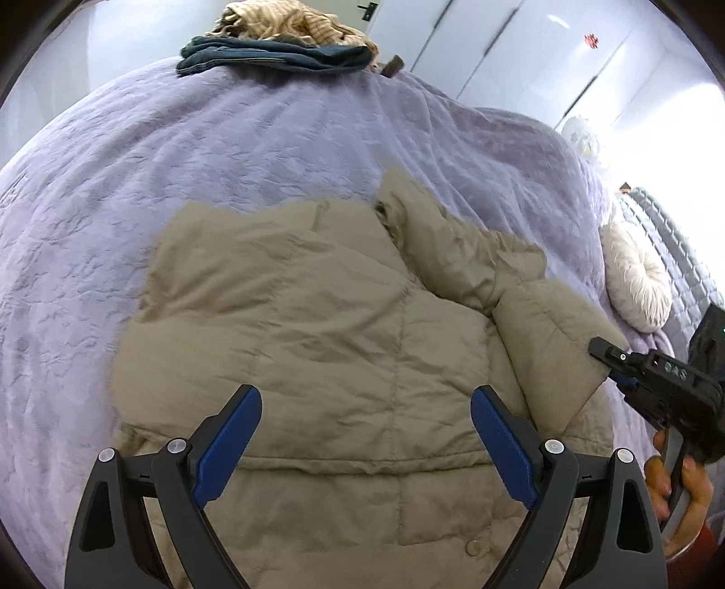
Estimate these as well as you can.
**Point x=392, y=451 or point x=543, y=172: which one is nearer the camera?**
point x=392, y=451

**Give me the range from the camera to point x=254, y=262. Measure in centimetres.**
18.1 centimeters

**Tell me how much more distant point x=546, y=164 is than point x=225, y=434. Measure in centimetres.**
47.6 centimeters

